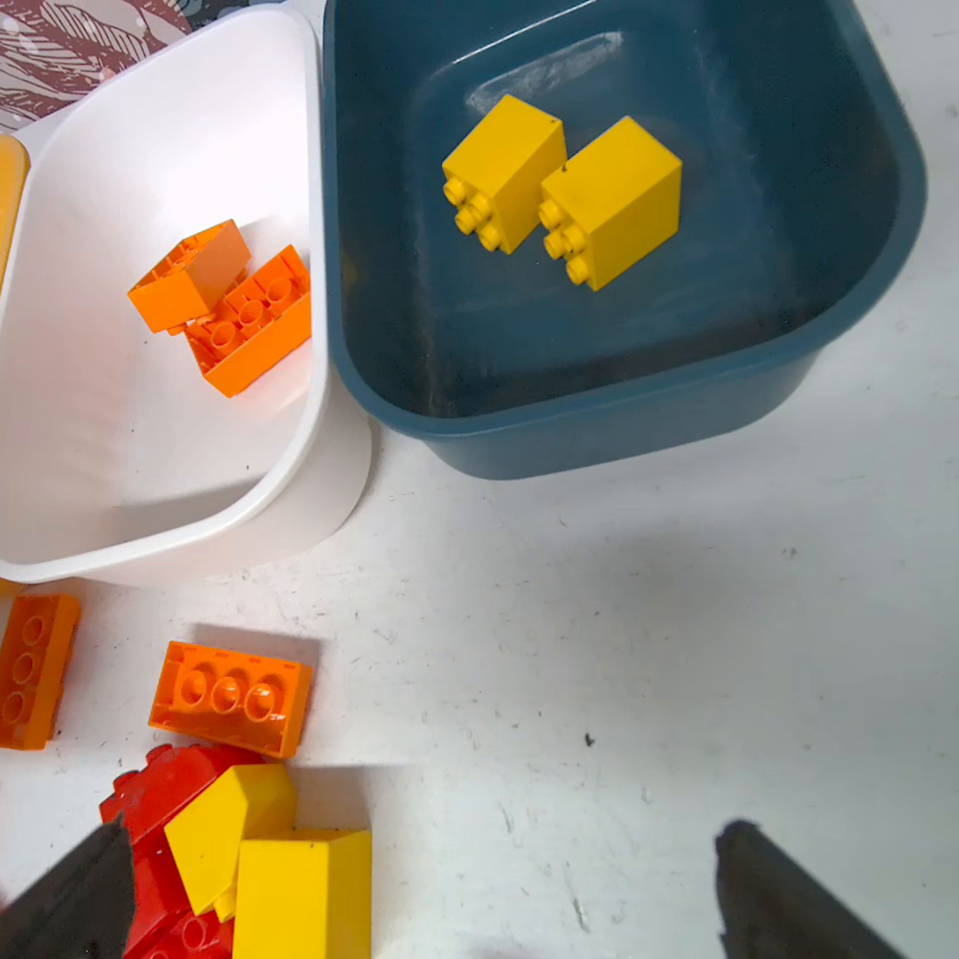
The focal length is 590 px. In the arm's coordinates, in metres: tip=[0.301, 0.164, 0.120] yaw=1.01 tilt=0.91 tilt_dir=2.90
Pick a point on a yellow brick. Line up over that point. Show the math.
Yellow brick: pixel (302, 907)
Going straight down, the gripper lands at: (547, 806)
Error right in the image ≈ -0.069 m
Error up in the image ≈ -0.026 m
Image right, in the arm's axes = (cos(yaw), sin(yaw)) = (cos(1.01), sin(1.01)) = (0.532, 0.847)
Image up, in the arm's axes = (-sin(yaw), cos(yaw)) = (-0.847, 0.532)
Move = error right × image right + error up × image up = -0.069 × (0.532, 0.847) + (-0.026) × (-0.847, 0.532) = (-0.015, -0.072) m
Goal = tip + move = (0.301, 0.164) + (-0.015, -0.072) = (0.286, 0.092) m
Distance to move = √((-0.015)² + (-0.072)²) = 0.074 m
Lined up already (within 0.02 m)? 0.074 ≥ 0.02, so no
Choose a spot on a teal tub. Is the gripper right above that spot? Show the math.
Teal tub: pixel (841, 228)
Going straight down, the gripper lands at: (547, 806)
Error right in the image ≈ 0.108 m
Error up in the image ≈ 0.150 m
Image right, in the arm's axes = (cos(yaw), sin(yaw)) = (cos(1.01), sin(1.01)) = (0.532, 0.847)
Image up, in the arm's axes = (-sin(yaw), cos(yaw)) = (-0.847, 0.532)
Move = error right × image right + error up × image up = 0.108 × (0.532, 0.847) + 0.150 × (-0.847, 0.532) = (-0.070, 0.171) m
Goal = tip + move = (0.301, 0.164) + (-0.070, 0.171) = (0.231, 0.335) m
Distance to move = √((-0.070)² + 0.171²) = 0.185 m
Lined up (within 0.02 m)? 0.185 ≥ 0.02, so no
